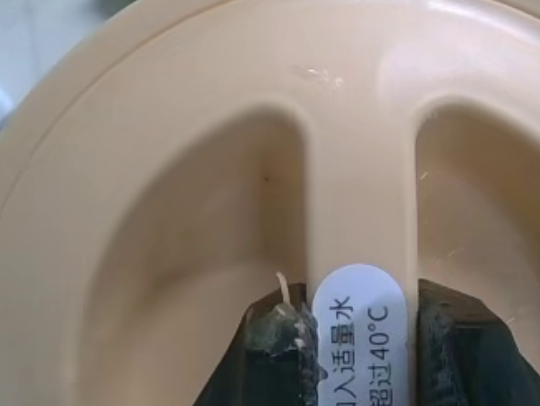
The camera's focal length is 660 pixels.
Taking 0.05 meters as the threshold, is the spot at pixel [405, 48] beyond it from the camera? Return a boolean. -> True
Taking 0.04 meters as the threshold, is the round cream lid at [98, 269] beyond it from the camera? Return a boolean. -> True
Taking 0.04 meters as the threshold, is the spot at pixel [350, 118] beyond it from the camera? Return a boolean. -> True
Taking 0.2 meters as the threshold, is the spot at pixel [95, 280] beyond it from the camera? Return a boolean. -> False
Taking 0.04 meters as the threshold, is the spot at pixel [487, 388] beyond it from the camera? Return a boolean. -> True
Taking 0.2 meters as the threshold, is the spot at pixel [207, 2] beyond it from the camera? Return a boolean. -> False
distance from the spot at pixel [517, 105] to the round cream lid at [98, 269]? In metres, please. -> A string stretched from the spot at pixel [517, 105] to the round cream lid at [98, 269] would measure 0.069 meters.
